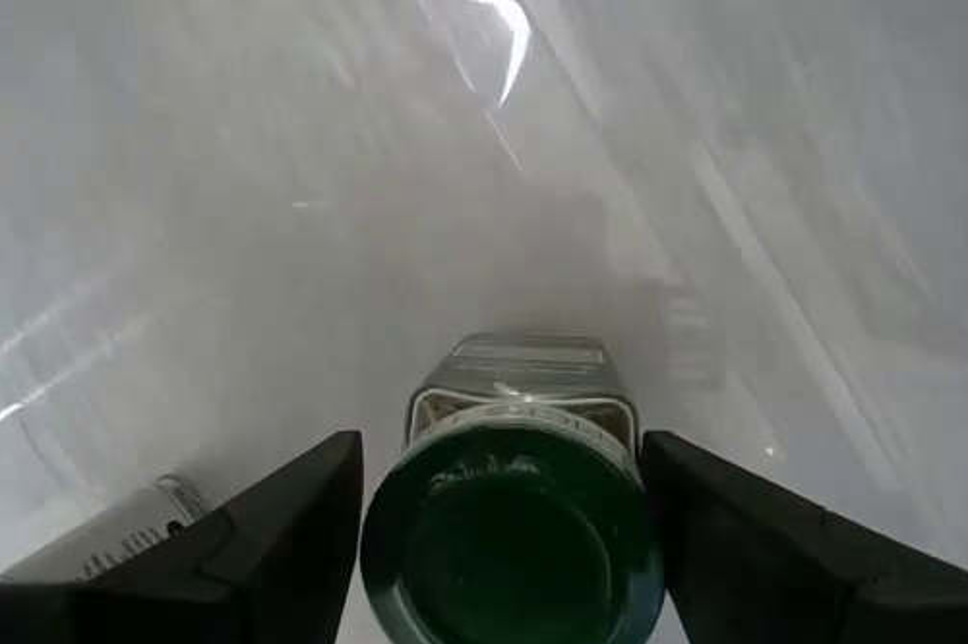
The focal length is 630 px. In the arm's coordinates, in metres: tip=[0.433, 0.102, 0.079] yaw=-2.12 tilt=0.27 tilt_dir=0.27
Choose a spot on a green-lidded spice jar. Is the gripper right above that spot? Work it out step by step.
Green-lidded spice jar: pixel (510, 561)
Spot straight below the gripper: (509, 463)
Gap right in the image: about 0.003 m
Gap up in the image: about -0.006 m
Image right, in the arm's axes = (cos(yaw), sin(yaw)) = (cos(-2.12), sin(-2.12)) = (-0.522, -0.853)
Image up, in the arm's axes = (-sin(yaw), cos(yaw)) = (0.853, -0.522)
Move = gap right * image right + gap up * image up = 0.003 * (-0.522, -0.853) + (-0.006) * (0.853, -0.522) = (-0.007, 0.001) m
Goal = tip + move = (0.433, 0.102) + (-0.007, 0.001) = (0.426, 0.103) m
Length of the move = sqrt((-0.007)^2 + 0.001^2) = 0.007 m
Lined up (within 0.02 m)? 0.007 < 0.02, so yes
